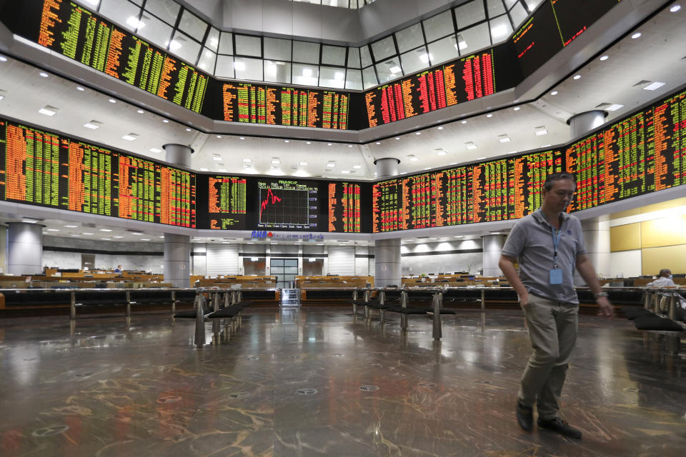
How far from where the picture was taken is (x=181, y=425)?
2.34 metres

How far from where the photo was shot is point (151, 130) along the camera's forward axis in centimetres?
1377

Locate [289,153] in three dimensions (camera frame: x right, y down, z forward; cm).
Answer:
(-233, -323, 1638)

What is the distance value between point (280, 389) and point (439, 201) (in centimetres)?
1170

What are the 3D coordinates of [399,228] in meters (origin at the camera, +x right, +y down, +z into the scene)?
(2.18, -0.01, 14.57)

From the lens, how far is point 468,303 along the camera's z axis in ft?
43.6

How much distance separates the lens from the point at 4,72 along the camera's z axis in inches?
387

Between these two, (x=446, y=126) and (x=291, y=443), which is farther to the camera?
(x=446, y=126)

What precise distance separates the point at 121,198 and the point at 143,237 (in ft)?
16.4

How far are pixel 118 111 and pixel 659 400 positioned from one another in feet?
47.0

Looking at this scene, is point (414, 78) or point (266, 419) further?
point (414, 78)

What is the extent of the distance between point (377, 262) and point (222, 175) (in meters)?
6.95

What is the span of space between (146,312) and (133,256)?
44.7 ft

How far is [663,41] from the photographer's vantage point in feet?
27.8

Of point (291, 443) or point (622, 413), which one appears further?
point (622, 413)

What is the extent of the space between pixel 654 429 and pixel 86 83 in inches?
514

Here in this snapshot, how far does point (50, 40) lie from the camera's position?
938cm

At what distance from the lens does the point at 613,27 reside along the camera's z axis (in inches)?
315

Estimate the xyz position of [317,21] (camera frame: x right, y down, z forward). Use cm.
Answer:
(-101, -827, 1514)

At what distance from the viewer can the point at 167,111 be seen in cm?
1230

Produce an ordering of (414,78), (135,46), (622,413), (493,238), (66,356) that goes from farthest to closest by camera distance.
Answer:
(493,238) → (414,78) → (135,46) → (66,356) → (622,413)

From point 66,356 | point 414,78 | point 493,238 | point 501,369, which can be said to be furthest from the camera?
point 493,238

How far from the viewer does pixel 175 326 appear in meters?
7.62
